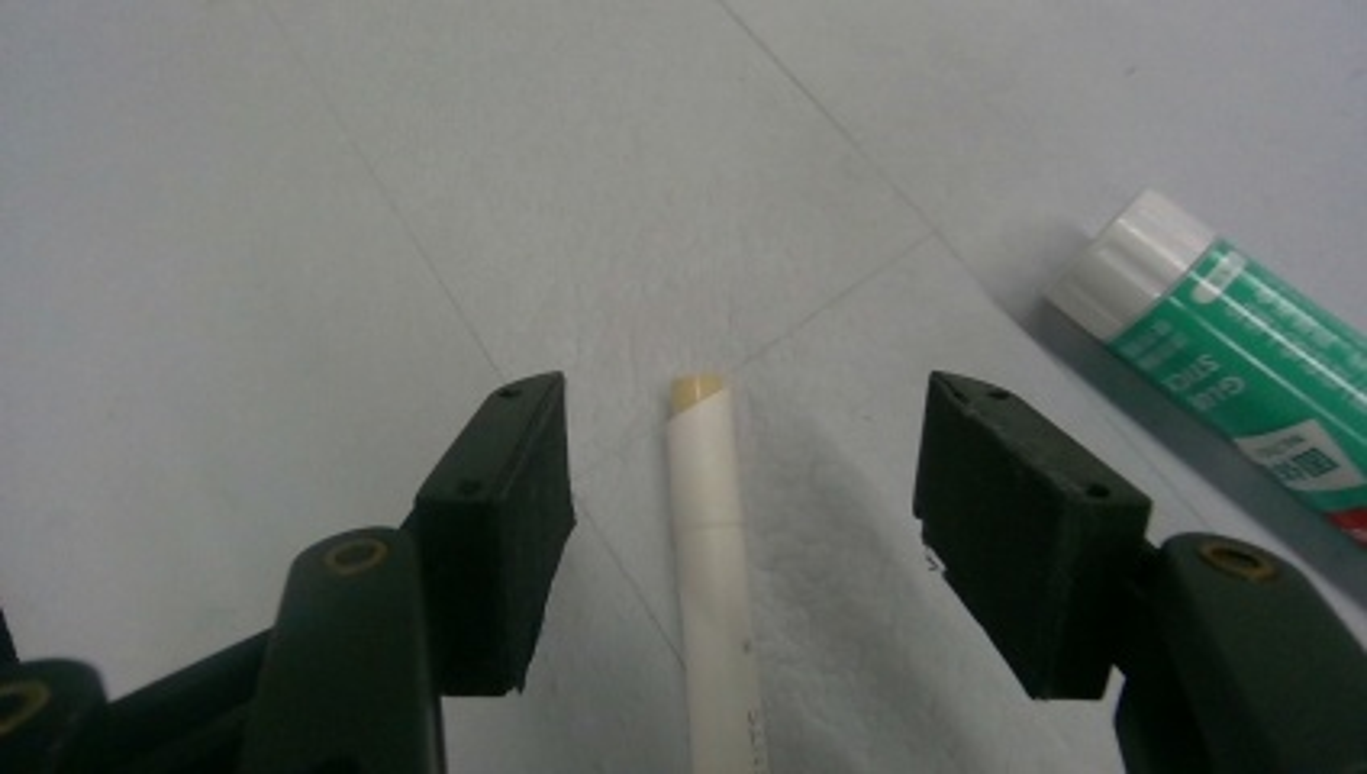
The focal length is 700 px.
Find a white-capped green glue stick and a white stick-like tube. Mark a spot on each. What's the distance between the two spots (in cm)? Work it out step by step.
White-capped green glue stick: pixel (1255, 359), depth ≈ 11.2 cm
White stick-like tube: pixel (710, 575), depth ≈ 11.9 cm
Difference across the image ≈ 9.5 cm
Depth difference = 11.9 - 11.2 = 0.7 cm
Straight-line distance = sqrt(difference across the image^2 + depth difference^2) = sqrt(9.5^2 + 0.7^2) = 9.5 cm
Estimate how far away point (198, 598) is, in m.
0.138
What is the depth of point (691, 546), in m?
0.122
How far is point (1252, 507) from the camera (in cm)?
12.8
